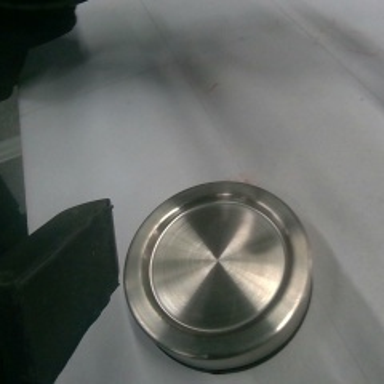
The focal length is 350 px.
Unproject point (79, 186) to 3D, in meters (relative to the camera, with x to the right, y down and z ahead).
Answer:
(-0.058, -0.003, 0.194)

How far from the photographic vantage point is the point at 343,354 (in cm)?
11.9

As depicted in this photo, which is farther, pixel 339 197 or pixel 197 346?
pixel 339 197

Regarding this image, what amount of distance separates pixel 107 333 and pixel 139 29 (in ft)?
0.729

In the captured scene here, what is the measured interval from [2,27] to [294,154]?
7.11 inches

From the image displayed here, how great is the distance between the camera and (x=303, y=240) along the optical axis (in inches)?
5.02

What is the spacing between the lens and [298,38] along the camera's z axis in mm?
234

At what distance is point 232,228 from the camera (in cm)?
13.9

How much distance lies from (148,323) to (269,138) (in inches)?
4.44

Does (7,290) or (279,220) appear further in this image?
(279,220)

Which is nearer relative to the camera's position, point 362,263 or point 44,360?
point 44,360

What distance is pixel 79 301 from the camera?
3.06 inches

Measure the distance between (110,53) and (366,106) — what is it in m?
0.181

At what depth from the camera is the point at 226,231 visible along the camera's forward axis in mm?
138

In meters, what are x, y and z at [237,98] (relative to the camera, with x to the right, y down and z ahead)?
(0.028, -0.057, 0.210)

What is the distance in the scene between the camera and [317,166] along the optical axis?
0.552ft

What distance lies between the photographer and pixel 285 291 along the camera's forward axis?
4.68 inches
